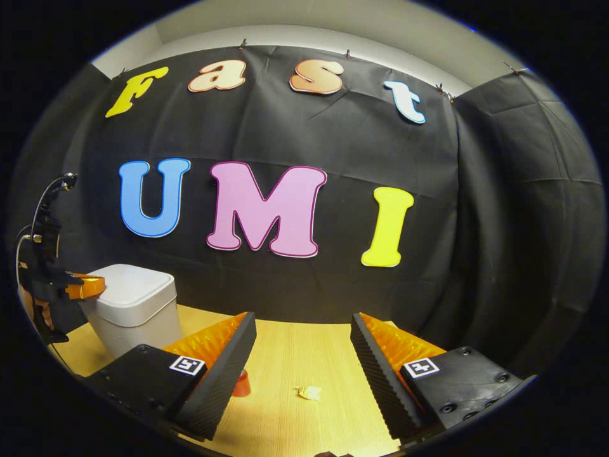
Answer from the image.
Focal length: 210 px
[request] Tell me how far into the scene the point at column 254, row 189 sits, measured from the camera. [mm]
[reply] The depth is 559mm.
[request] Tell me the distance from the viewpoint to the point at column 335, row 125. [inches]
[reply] About 22.1in from the camera.
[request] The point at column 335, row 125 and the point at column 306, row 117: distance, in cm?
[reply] Roughly 9.4cm in a straight line.
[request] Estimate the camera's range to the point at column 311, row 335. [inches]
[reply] I'd say 24.5in.
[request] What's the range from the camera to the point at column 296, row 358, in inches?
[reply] Looks like 19.1in.
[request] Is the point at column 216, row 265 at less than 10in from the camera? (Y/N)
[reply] N.
